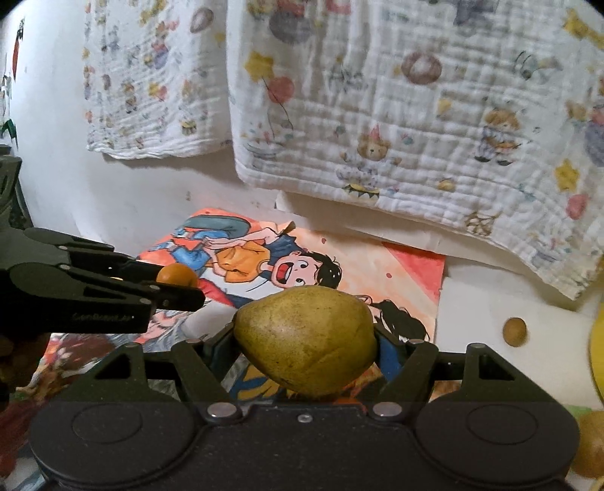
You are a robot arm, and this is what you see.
| estimated depth of the point at (x=218, y=467) (cm) | 3.7 |
| camera depth of the point at (x=393, y=103) (cm) | 22.1 |
| closest between the point at (x=363, y=210) and the point at (x=128, y=395) | point at (x=128, y=395) |
| camera distance the point at (x=133, y=112) minus the point at (x=298, y=366) (cm) | 28.3 |
| camera-to-point at (x=213, y=171) distance (cm) | 40.0 |
